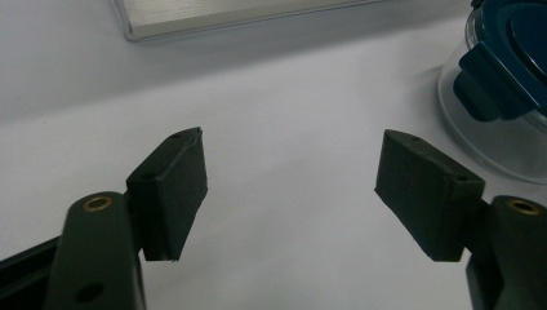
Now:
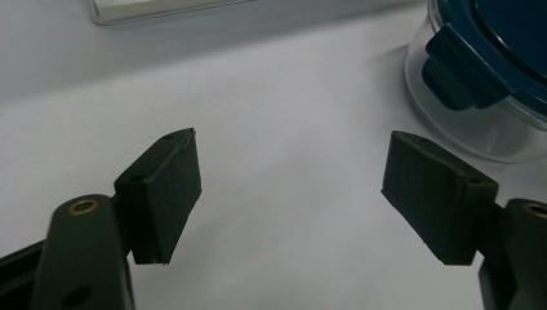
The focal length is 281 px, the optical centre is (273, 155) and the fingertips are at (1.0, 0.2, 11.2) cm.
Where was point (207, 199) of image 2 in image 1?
[215, 201]
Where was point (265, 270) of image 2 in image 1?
[269, 271]
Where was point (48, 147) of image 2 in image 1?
[80, 153]
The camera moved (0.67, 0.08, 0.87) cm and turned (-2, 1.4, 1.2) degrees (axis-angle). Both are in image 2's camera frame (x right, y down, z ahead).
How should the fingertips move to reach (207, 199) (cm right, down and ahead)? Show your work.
In image 1: (215, 201)
Lens distortion: small
With the camera's turn undone = (215, 201) rotated by (2, -1.4, -1.2) degrees = (209, 192)
Disparity in y = 192 - 199 = -7 px, too small to triangulate
Depth by eye: about 14.9 cm
Right of the camera = (x - centre x) * depth / focal length = (207 - 273) * 14.9 / 281 = -3.5 cm
Down from the camera = (y - centre y) * depth / focal length = (199 - 155) * 14.9 / 281 = 2.3 cm
From the fingertips = (right, down, depth) - fingertips = (-3.5, 2.3, 14.9) - (1.0, 0.2, 11.2) = (-4.5, 2.1, 3.7) cm
Between the fingers? no
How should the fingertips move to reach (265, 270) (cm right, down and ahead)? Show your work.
In image 1: (269, 271)
Lens distortion: too large to triangulate
Depth by eye: about 13.9 cm
Right of the camera = (x - centre x) * depth / focal length = (265 - 273) * 13.9 / 281 = -0.4 cm
Down from the camera = (y - centre y) * depth / focal length = (270 - 155) * 13.9 / 281 = 5.7 cm
From the fingertips = (right, down, depth) - fingertips = (-0.4, 5.7, 13.9) - (1.0, 0.2, 11.2) = (-1.4, 5.5, 2.7) cm
Between the fingers? no
